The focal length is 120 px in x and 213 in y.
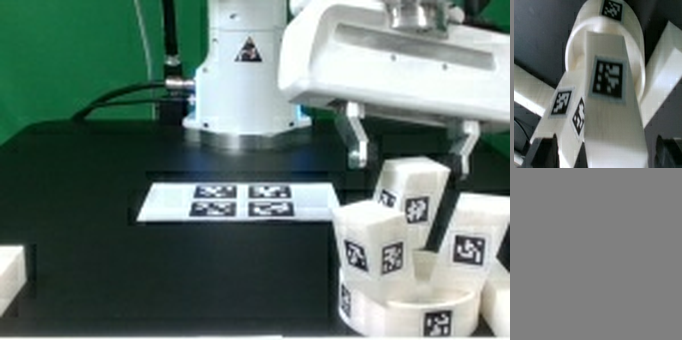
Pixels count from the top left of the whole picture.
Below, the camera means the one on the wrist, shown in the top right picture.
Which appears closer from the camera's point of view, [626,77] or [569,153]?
[626,77]

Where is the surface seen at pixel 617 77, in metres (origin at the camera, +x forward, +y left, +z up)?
(0.084, -0.013, 0.002)

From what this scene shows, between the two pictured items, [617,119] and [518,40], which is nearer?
[617,119]

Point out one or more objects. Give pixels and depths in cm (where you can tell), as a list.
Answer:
- tagged leg (608, 90): 8.0 cm
- round seat (596, 30)

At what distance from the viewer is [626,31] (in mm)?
115

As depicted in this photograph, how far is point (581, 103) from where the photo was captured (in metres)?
0.142

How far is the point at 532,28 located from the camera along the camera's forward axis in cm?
18.1

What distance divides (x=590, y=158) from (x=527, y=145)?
362 mm

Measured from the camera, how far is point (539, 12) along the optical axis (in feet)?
0.546

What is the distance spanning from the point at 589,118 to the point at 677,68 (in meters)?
0.103

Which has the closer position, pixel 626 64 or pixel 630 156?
pixel 630 156

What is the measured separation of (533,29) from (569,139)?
0.118 m

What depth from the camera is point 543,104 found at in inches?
8.35

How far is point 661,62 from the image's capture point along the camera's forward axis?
0.424 feet

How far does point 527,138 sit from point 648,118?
1.064 ft

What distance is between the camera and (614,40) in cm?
10.0

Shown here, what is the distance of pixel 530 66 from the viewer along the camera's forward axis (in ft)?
0.716

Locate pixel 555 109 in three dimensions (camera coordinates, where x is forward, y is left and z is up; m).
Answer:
(0.136, 0.050, -0.017)
